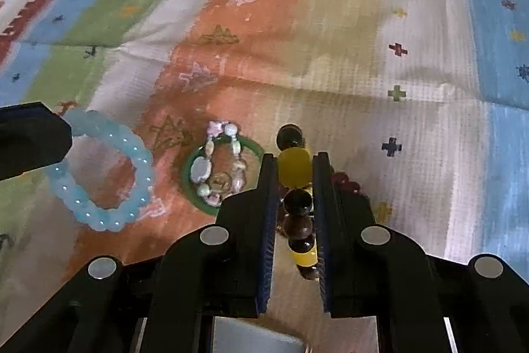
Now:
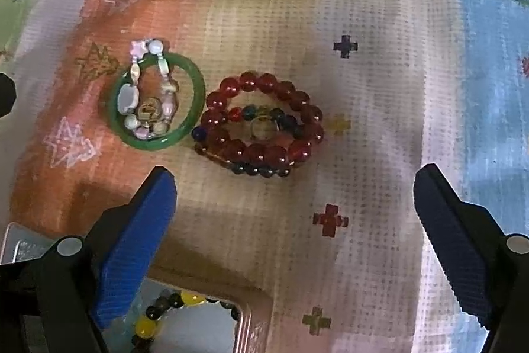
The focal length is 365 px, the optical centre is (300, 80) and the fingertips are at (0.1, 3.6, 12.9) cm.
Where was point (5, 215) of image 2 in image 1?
[67, 254]
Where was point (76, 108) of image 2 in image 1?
[149, 170]
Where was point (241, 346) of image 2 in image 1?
out of view
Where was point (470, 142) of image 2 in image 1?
[486, 230]
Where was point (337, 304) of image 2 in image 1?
[370, 352]
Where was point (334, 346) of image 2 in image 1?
out of view
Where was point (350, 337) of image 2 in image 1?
out of view
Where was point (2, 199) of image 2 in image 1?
[64, 239]
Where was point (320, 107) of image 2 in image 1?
[368, 195]
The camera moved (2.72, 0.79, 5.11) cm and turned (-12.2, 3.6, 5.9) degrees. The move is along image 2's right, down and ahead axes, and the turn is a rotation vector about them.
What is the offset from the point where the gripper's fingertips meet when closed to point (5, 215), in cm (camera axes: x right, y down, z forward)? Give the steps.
Match in image 1: (67, 254)
Lens distortion: too large to triangulate
Depth ≈ 19.2 cm
Right of the camera ≈ -22.2 cm
Down from the camera ≈ 10.2 cm
Offset = (right, down, depth) - fingertips = (-22.2, 10.2, 19.2) - (0.1, 3.6, 12.9) = (-22.3, 6.6, 6.3) cm
Between the fingers? no
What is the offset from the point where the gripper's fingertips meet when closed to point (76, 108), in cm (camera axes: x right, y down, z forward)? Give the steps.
Match in image 1: (149, 170)
Lens distortion: too large to triangulate
Depth ≈ 23.6 cm
Right of the camera ≈ -16.9 cm
Down from the camera ≈ 2.1 cm
Offset = (right, down, depth) - fingertips = (-16.9, 2.1, 23.6) - (0.1, 3.6, 12.9) = (-17.0, -1.5, 10.7) cm
Between the fingers? no
